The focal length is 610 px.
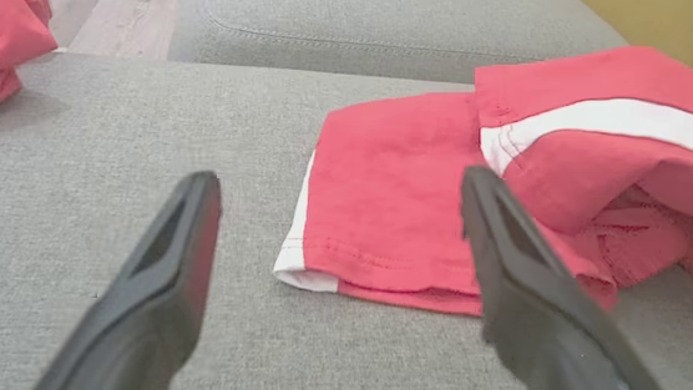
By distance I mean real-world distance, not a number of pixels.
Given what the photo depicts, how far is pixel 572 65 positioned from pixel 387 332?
0.191 metres

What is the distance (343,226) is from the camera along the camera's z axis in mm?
286

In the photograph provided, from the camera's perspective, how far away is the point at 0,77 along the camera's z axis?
1.114ft

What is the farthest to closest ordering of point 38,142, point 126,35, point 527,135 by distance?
1. point 126,35
2. point 38,142
3. point 527,135

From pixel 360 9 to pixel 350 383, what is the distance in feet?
1.643

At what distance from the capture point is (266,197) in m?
0.316

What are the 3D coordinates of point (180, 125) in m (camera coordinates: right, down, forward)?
(-0.101, -0.043, 0.365)

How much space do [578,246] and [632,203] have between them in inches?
1.41

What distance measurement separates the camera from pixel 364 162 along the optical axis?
31.8 cm

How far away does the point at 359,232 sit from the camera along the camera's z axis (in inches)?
11.30

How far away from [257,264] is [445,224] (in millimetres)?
94

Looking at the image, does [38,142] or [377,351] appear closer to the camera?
[377,351]

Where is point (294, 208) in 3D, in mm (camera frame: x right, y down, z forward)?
(-26, 7, 310)

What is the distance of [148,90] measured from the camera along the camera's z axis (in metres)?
0.403

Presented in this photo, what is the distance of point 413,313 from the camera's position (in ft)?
0.877

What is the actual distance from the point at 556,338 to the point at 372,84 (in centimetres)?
40.8

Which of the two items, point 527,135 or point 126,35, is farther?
point 126,35

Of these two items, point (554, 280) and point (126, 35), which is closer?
point (554, 280)

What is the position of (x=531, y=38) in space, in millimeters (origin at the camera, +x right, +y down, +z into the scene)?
(211, -180, 685)

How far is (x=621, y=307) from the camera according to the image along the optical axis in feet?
0.942

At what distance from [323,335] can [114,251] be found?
101mm

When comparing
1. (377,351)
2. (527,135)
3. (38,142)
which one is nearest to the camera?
(377,351)

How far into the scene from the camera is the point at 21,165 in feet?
1.025
